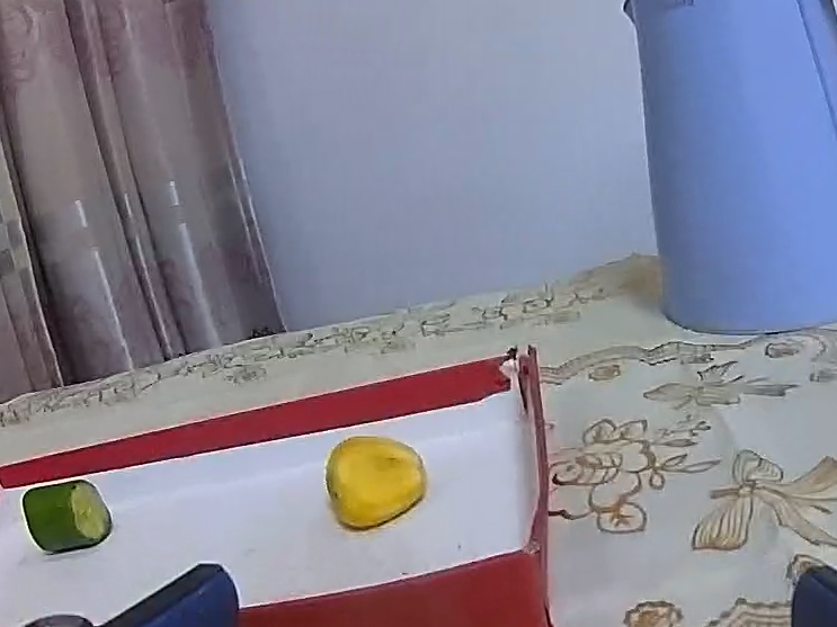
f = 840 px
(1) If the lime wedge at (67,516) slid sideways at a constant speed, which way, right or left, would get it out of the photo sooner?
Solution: left
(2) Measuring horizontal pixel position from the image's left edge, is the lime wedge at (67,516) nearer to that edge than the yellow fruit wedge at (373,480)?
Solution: yes
